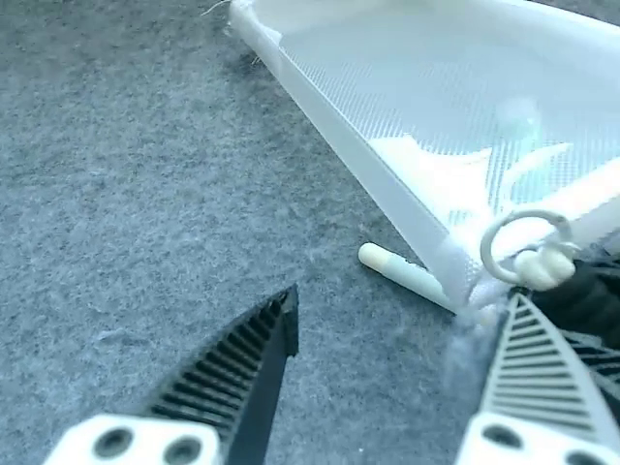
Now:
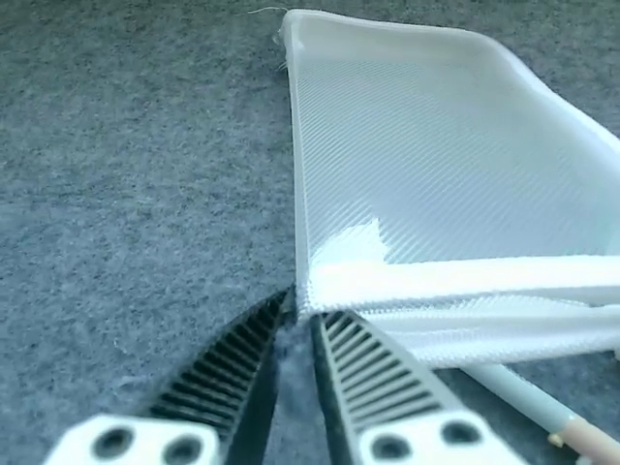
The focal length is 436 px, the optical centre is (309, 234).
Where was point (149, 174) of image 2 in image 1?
[98, 145]
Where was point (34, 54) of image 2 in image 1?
out of view
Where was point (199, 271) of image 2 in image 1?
[157, 230]
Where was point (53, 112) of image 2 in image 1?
out of view
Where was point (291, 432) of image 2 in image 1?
hidden
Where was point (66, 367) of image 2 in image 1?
[47, 332]
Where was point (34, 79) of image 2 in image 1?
out of view
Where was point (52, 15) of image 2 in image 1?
out of view
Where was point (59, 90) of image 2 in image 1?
out of view
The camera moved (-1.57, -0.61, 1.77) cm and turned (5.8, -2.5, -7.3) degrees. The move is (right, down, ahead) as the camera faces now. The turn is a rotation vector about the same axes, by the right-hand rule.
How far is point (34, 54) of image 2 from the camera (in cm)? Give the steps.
Match in image 1: out of view, so can't triangulate
Depth by eye ≈ 29.0 cm
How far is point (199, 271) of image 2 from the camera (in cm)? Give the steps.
Match in image 1: (157, 230)
Lens distortion: small
Without the rotation = (157, 230) rotated by (-5.8, 2.5, 7.3) degrees = (177, 256)
Parallax in x = 177 - 199 = -22 px
Pixels from centre = 177 - 309 = -132 px
Depth = (focal length * move right - pixels from centre * move ahead) / parallax = (436 * (-1.57) - (-132) * 1.77) / (-22) = (-684.52 - (-233.64)) / (-22) = -450.88 / (-22) = 20.5 cm
